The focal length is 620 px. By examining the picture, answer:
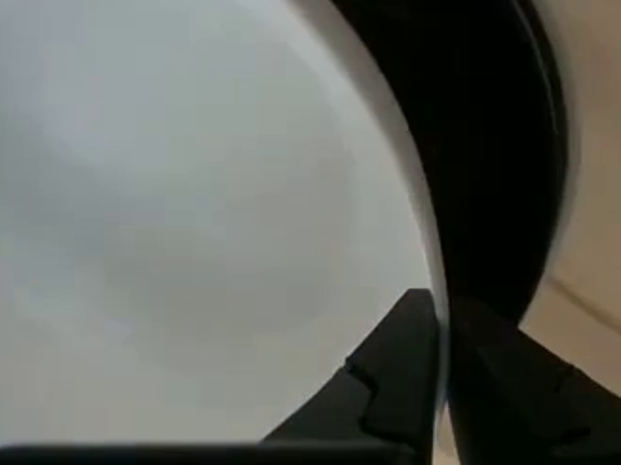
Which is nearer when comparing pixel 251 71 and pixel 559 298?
pixel 251 71

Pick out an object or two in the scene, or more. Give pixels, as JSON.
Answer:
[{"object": "black bowl", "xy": [502, 109]}]

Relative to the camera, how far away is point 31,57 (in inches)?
5.62

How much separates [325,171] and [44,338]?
8.8cm

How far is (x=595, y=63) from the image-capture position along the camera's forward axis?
233 mm

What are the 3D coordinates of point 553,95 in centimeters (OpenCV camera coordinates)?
(5.5, -3.1, 13.4)

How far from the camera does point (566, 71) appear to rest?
9.39 inches

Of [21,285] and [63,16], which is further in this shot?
[21,285]

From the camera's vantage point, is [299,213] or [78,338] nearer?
[299,213]

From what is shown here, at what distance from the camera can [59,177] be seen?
6.20 inches

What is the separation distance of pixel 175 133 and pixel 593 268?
0.204 m

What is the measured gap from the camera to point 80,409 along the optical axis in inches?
6.46

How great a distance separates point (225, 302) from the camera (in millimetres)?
157

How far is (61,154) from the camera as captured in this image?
154 mm

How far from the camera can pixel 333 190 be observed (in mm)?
133

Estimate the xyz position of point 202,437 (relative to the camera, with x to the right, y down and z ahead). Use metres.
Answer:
(-0.026, 0.051, 0.158)

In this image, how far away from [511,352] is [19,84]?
4.94 inches

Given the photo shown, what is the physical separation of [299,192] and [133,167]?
1.64 inches
